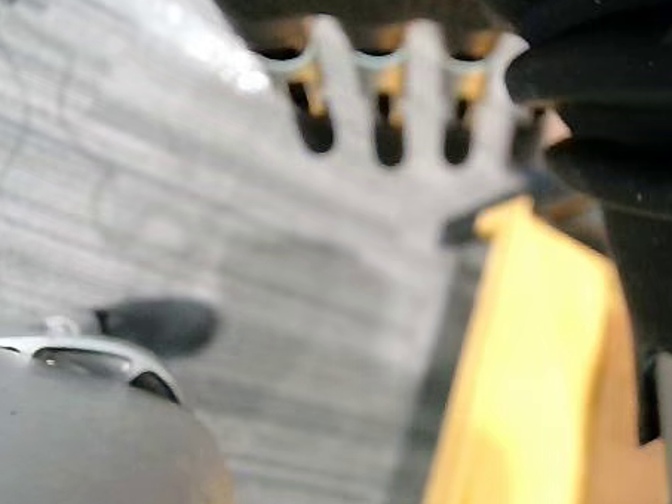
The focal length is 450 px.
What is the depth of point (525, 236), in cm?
49.4
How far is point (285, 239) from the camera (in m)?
0.58
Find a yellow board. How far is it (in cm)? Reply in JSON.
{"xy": [503, 500], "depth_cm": 43.5}
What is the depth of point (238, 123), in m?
0.58
